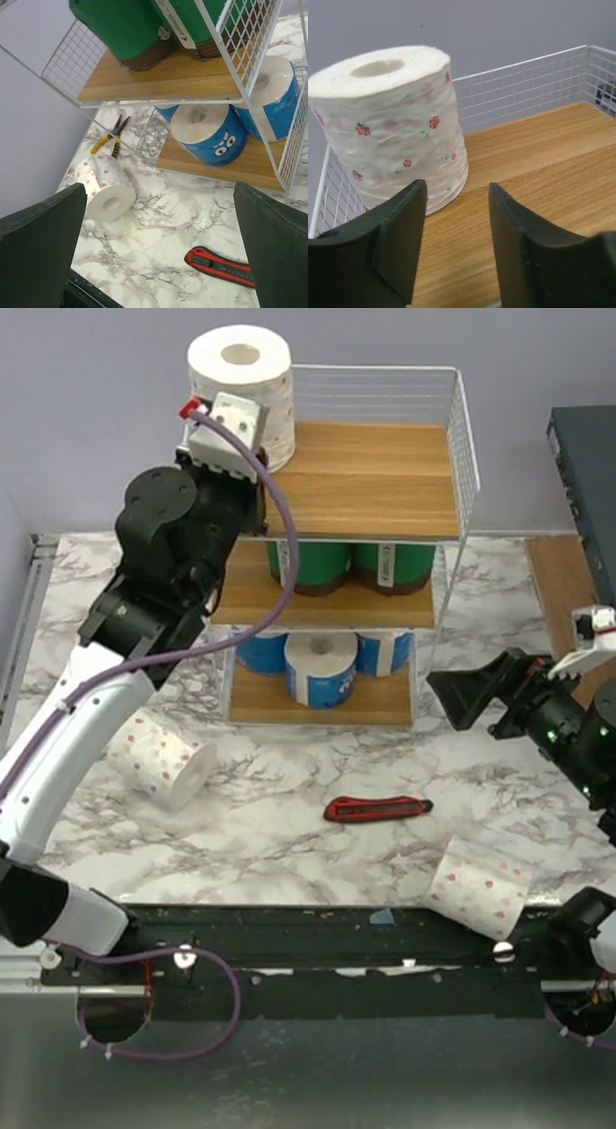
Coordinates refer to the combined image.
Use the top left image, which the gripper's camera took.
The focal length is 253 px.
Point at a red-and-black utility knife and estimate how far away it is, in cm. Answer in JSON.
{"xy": [219, 264], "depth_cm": 40.8}
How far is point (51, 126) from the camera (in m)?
0.805
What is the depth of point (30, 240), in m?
0.089
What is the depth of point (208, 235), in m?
0.454
